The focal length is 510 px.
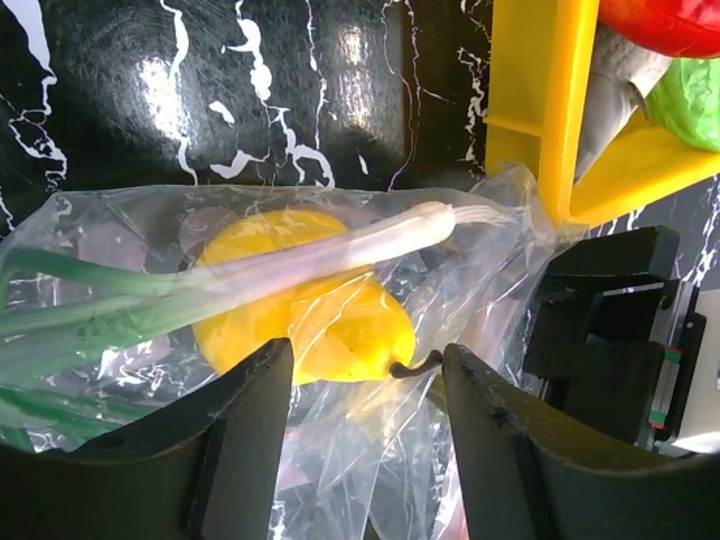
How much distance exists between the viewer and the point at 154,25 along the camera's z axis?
0.171 m

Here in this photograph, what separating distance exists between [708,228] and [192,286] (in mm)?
505

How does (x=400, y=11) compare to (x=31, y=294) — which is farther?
(x=400, y=11)

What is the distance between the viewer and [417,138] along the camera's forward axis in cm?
24.8

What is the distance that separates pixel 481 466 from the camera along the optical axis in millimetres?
95

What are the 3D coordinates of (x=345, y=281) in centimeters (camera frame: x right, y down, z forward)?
(-0.5, 0.4, 17.4)

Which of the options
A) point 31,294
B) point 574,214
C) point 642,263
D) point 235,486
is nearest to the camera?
point 235,486

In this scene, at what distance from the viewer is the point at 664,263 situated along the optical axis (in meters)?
0.188

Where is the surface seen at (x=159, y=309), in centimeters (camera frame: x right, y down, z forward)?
(-5.9, 1.2, 15.1)

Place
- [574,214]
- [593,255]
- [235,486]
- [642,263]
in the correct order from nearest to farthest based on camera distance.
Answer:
[235,486], [642,263], [593,255], [574,214]

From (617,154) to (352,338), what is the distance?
22.2cm

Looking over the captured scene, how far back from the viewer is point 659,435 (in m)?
0.178

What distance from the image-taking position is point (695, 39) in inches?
7.32

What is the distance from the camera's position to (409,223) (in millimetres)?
177

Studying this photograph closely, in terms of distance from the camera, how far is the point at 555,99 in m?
0.207

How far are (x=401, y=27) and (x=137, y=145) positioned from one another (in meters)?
0.120

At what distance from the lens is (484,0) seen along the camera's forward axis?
238 mm

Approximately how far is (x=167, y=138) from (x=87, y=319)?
0.073 metres

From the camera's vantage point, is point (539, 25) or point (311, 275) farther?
point (539, 25)

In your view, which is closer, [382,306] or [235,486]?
[235,486]

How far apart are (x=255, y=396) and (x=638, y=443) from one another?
0.144m

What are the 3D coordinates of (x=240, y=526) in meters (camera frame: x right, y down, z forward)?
(-0.022, 0.047, 0.092)

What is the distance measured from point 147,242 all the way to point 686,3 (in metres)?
0.210
